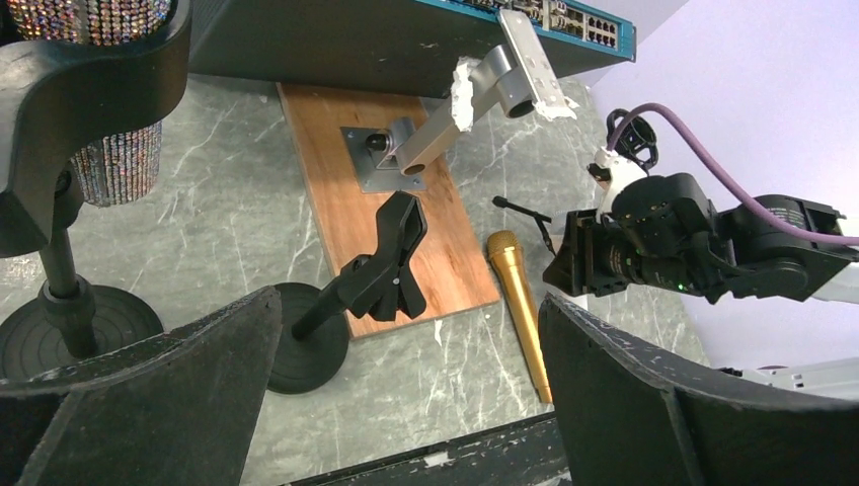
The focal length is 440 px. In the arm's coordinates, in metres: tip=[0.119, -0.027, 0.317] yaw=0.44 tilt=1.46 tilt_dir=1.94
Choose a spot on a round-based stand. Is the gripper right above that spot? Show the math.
Round-based stand: pixel (308, 358)
Where the gripper would land: (230, 423)
Offset right in the picture ≈ 0.054 m
Offset up in the picture ≈ 0.061 m
Picture right, in the arm's axes = (cos(yaw), sin(yaw)) = (cos(0.44), sin(0.44)) = (0.905, 0.426)
Picture up, in the arm's axes = (-sin(yaw), cos(yaw)) = (-0.426, 0.905)
Move = offset right * picture right + offset up * picture up = 0.054 * (0.905, 0.426) + 0.061 * (-0.426, 0.905) = (0.023, 0.078) m
New position = tip + move = (0.119, -0.027) + (0.023, 0.078) = (0.142, 0.051) m
Distance to move = sqrt(0.023^2 + 0.078^2) = 0.081 m
Lined up (within 0.02 m)? 0.081 >= 0.02, so no
